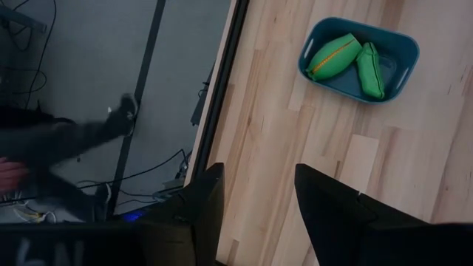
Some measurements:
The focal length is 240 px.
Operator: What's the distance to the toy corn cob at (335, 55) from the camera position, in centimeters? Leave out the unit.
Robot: 38.5
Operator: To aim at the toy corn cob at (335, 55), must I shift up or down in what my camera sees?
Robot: up
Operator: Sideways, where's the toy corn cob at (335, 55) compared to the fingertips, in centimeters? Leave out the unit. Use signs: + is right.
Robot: +14.6
